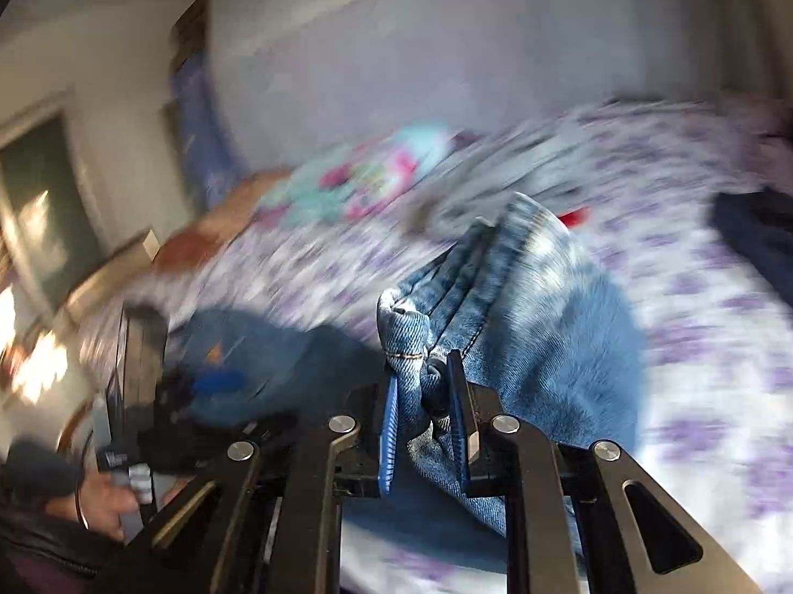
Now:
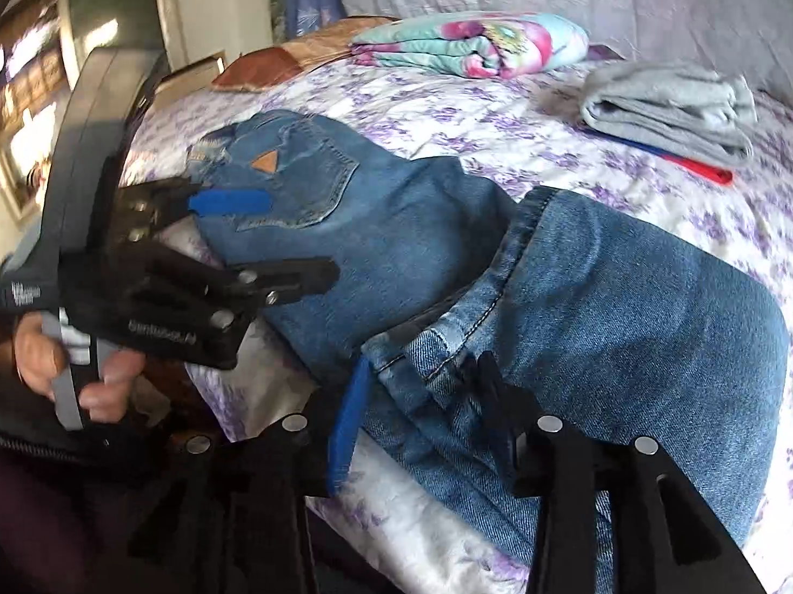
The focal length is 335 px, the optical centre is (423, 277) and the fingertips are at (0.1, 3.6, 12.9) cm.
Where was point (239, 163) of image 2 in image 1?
[198, 357]
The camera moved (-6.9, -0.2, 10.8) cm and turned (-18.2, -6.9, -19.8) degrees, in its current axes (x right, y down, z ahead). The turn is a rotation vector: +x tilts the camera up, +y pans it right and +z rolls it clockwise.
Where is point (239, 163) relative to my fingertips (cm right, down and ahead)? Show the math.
In image 1: (198, 357)
Lens distortion: too large to triangulate
Depth by eye ≈ 23.4 cm
Right of the camera ≈ -15.1 cm
Down from the camera ≈ -9.4 cm
From the fingertips = (right, down, depth) - fingertips = (-15.1, -9.4, 23.4) - (0.1, 3.6, 12.9) = (-15.2, -13.0, 10.5) cm
Between the fingers? no
